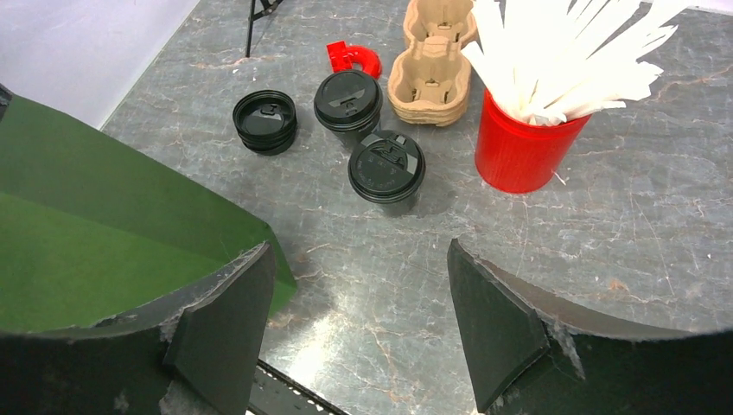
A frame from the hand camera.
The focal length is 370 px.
For alignment with the black cup at (388, 159), is a left correction of the hand required? (yes/no) -> No
How long is a straight line from the fingertips to the brown pulp cup carrier? No need to be exact. -> Approx. 17 inches
Would a 20 inches advance of the TCP along its approach vector fall short of the black cup at (388, 159)? (yes/no) -> No
